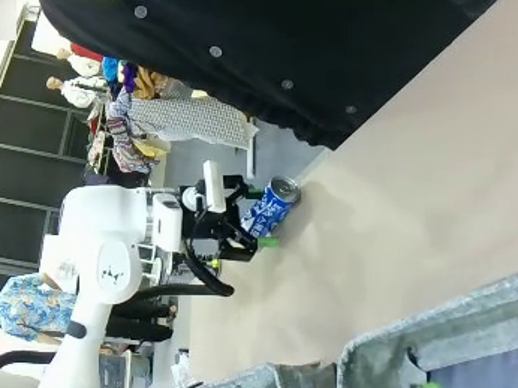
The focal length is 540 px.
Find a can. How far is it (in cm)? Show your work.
Location: (282, 191)
Opposite edges: (250, 234), (291, 180)
Span in pixels = sqrt((291 - 250)^2 + (234 - 180)^2) = 68 px
Actual span: about 11.0 cm
Distance = focal length * actual span / span in pixels = 540 * 11.0 / 68 = 87.4 cm
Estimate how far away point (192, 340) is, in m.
1.266
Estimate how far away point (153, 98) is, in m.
2.693
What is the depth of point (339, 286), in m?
0.710
